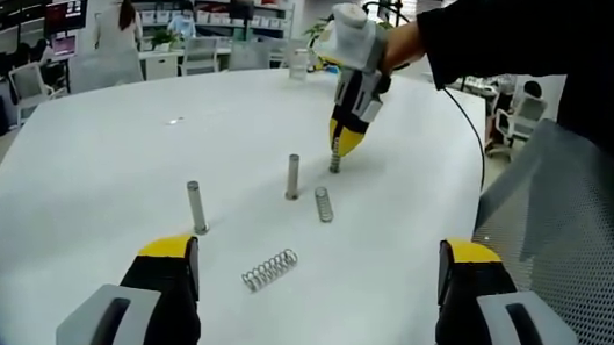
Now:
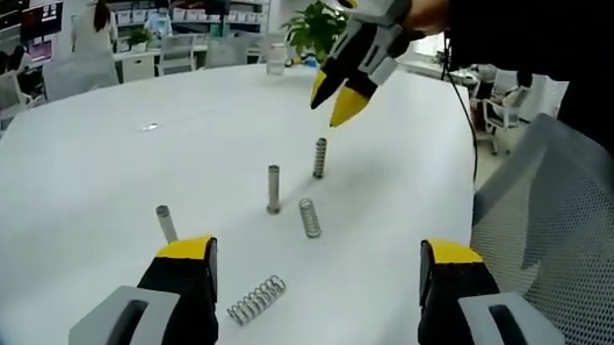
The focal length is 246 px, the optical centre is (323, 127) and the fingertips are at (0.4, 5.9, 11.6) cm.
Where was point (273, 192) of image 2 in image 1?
[292, 180]
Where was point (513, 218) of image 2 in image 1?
[514, 216]
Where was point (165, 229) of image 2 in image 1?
[192, 202]
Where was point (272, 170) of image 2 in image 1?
[292, 158]
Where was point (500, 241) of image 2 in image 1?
[501, 236]
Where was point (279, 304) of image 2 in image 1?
[291, 275]
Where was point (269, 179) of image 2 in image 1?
[289, 168]
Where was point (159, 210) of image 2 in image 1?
[190, 185]
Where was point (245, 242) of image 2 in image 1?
[263, 221]
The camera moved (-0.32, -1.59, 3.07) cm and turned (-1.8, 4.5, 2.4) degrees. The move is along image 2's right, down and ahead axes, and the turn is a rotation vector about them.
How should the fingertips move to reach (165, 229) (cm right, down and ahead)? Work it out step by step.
In image 1: (192, 202)
Lens distortion: too large to triangulate
Estimated depth ≈ 16.1 cm
Right of the camera ≈ -13.2 cm
Down from the camera ≈ 8.5 cm
Offset = (right, down, depth) - fingertips = (-13.2, 8.5, 16.1) - (0.4, 5.9, 11.6) = (-13.6, 2.6, 4.5) cm
Between the fingers? no
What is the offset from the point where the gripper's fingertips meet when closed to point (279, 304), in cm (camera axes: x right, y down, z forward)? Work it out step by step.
In image 1: (291, 275)
Lens distortion: too large to triangulate
Estimated depth ≈ 15.6 cm
Right of the camera ≈ -3.5 cm
Down from the camera ≈ 14.1 cm
Offset = (right, down, depth) - fingertips = (-3.5, 14.1, 15.6) - (0.4, 5.9, 11.6) = (-3.9, 8.2, 4.0) cm
Between the fingers? no
